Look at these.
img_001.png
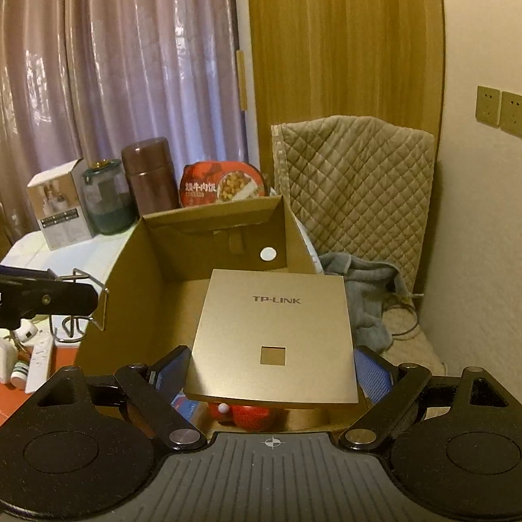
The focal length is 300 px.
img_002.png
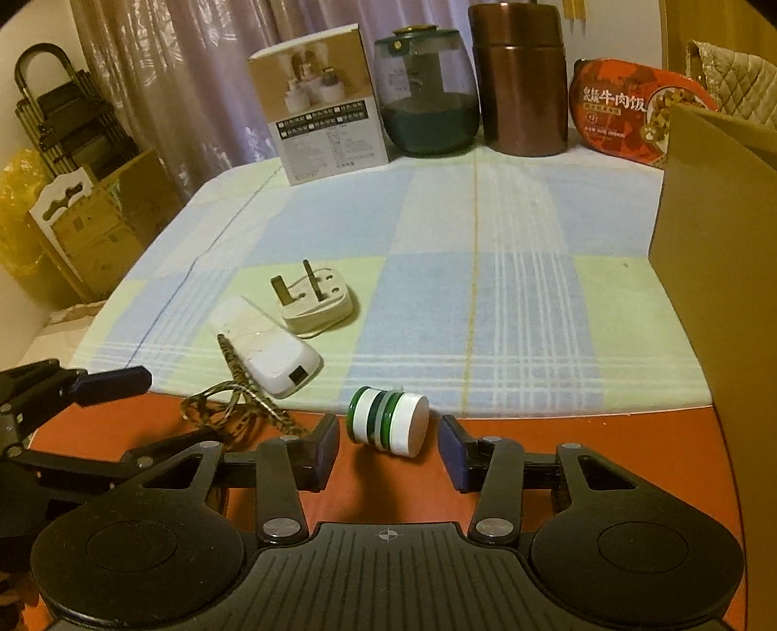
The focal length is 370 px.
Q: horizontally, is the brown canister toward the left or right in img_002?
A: Right.
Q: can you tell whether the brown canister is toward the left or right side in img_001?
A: Left.
